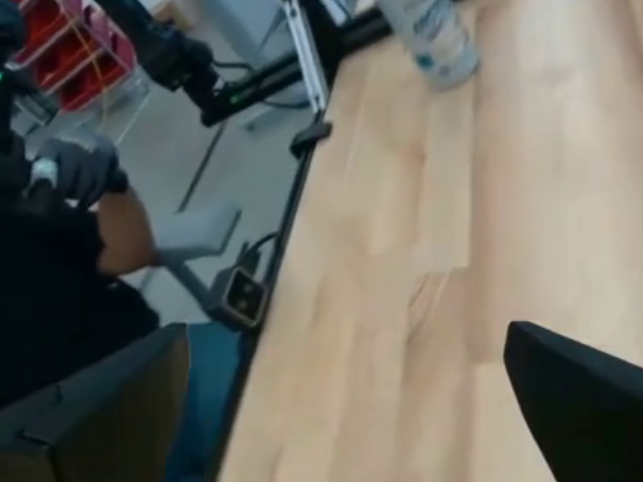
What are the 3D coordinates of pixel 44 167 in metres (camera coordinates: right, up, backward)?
(-0.289, 0.076, -0.503)

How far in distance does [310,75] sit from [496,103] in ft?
0.938

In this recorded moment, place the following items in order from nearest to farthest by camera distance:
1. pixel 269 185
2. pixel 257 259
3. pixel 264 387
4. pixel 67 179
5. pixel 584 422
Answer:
pixel 584 422 → pixel 264 387 → pixel 257 259 → pixel 67 179 → pixel 269 185

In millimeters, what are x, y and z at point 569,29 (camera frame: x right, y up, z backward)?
(229, 195, -463)

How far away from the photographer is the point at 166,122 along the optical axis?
12.040ft

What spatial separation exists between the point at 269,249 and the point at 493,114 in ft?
0.830

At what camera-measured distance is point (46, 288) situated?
560 mm

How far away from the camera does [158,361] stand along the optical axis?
0.282 ft

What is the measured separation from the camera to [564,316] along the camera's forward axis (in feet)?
0.983

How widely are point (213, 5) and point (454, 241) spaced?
7.597 feet

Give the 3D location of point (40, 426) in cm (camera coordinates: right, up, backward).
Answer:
(-3.6, -2.3, -6.0)

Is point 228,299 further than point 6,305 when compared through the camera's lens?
No

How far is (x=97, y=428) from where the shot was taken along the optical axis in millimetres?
67

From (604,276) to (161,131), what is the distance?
3.659 meters

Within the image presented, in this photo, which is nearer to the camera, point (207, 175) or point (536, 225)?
point (536, 225)

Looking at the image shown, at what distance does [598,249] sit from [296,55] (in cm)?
57.7

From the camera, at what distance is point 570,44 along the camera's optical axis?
0.448 metres

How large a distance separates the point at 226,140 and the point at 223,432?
267.9cm

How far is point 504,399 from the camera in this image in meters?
0.289

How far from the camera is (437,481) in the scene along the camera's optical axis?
28.1 cm

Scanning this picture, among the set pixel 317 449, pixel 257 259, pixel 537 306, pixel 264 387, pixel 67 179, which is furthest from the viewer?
pixel 67 179

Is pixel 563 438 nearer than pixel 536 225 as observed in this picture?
Yes

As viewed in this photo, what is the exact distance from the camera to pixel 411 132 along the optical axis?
508 millimetres
